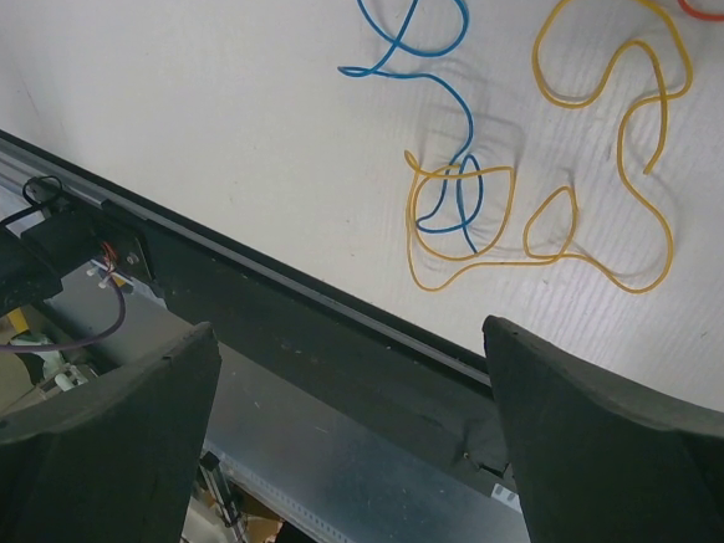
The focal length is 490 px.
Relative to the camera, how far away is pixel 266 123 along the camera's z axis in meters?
0.321

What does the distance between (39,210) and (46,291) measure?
0.127 m

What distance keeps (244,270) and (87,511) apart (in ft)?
1.229

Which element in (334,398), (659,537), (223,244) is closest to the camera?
(659,537)

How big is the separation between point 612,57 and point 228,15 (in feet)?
0.698

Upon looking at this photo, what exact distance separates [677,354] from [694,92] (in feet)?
0.454

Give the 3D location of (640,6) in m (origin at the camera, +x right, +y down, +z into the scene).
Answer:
(0.105, -0.100, 0.183)

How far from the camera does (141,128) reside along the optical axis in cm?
40.1

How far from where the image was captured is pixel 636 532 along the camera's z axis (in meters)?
0.072

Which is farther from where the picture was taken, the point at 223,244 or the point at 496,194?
the point at 223,244

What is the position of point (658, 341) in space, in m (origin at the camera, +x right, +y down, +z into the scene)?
(0.158, 0.037, 0.259)

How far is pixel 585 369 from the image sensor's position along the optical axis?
3.97 inches

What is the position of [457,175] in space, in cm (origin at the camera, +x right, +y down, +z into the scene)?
(4.7, -4.7, 24.0)

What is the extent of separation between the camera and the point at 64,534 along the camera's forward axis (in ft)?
0.228

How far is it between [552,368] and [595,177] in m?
0.158

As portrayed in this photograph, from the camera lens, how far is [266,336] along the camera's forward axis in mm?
477

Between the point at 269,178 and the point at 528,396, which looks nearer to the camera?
the point at 528,396

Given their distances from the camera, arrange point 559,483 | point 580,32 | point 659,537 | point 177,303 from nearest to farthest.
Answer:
1. point 659,537
2. point 559,483
3. point 580,32
4. point 177,303

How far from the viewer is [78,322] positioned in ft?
2.632

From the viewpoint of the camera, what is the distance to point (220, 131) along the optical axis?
34.9cm

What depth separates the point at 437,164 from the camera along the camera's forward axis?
0.883 ft

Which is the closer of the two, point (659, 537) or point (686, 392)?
point (659, 537)

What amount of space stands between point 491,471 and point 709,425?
0.367 meters
